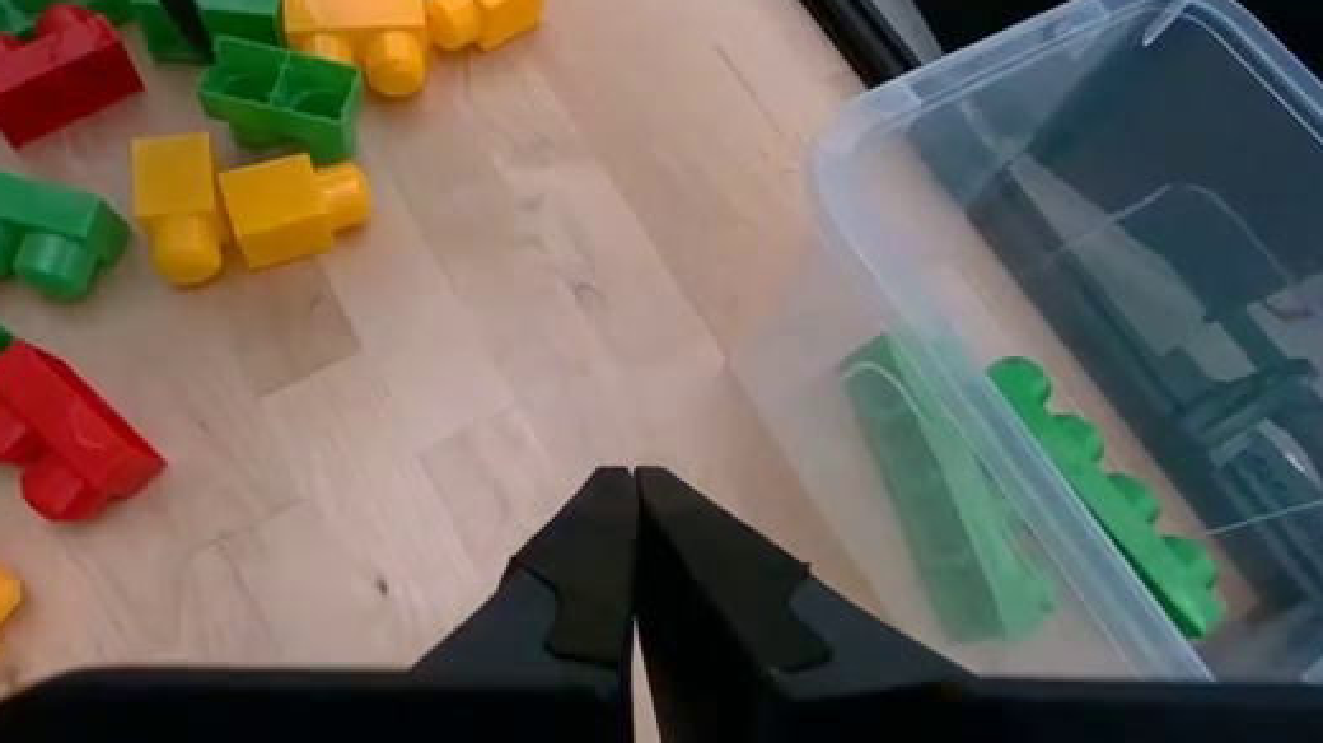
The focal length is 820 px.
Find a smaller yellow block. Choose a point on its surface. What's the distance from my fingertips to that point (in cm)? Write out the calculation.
Where the fingertips would meet: pixel (638, 492), depth: about 10.9 cm
Smaller yellow block: pixel (291, 202), depth: about 33.6 cm
Ahead = object depth - fingertip depth = 33.6 - 10.9 = 22.7 cm
Right of the fingertips: about -12.0 cm
Down from the fingertips: about -8.0 cm
Straight-line distance = sqrt(ahead^2 + right^2 + down^2) = sqrt(22.7^2 + (-12.0)^2 + (-8.0)^2) = 26.9 cm
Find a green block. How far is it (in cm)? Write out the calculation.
Position in the image: (31, 230)
Edge pixels: (13, 274), (39, 181)
Size in the image = sqrt((39 - 13)^2 + (274 - 181)^2) = 97 px
Actual size: about 3.8 cm
Depth = focal length * actual size / size in the image = 820 * 3.8 / 97 = 32.1 cm
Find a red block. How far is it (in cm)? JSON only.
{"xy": [41, 423], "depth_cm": 29.1}
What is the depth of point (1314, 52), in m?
1.082
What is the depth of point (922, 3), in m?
1.568
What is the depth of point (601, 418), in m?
0.352
